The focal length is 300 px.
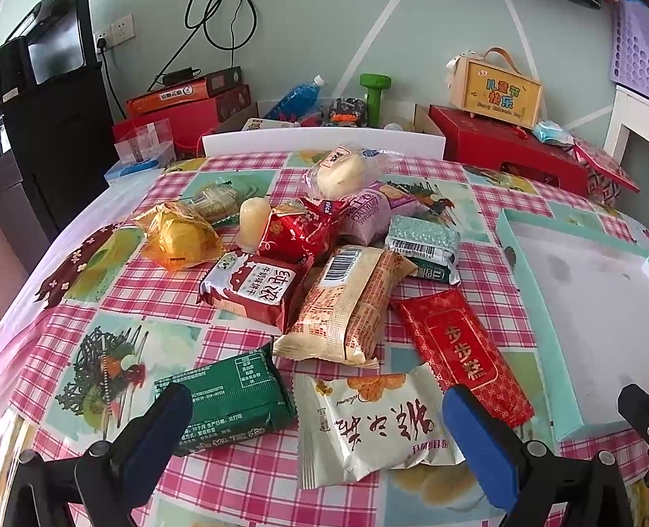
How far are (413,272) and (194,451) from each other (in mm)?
190

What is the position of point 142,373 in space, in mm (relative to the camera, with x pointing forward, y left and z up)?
(171, 130, -74)

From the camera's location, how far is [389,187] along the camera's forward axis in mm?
281

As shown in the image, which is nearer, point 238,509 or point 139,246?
point 238,509

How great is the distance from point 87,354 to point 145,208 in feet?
0.707

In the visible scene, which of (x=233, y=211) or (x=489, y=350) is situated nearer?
(x=489, y=350)

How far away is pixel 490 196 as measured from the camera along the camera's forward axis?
340 millimetres

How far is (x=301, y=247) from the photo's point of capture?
9.29 inches

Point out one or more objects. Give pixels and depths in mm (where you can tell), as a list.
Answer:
- dark red packet (252, 292): 193 mm
- white packet (373, 425): 132 mm
- green packet (230, 398): 136 mm
- tan biscuit packet (346, 307): 171 mm
- black cabinet (51, 138)
- long red packet (462, 353): 170 mm

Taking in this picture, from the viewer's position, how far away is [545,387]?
0.153 metres

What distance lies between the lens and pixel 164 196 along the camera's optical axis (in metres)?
0.350

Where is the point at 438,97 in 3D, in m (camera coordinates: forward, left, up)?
(0.632, -0.287, 0.431)

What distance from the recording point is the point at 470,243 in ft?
0.900

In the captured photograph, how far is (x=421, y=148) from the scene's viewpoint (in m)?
0.436

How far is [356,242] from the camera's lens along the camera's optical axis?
0.240 m

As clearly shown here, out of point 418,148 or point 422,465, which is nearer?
point 422,465

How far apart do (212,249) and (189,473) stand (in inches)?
6.84
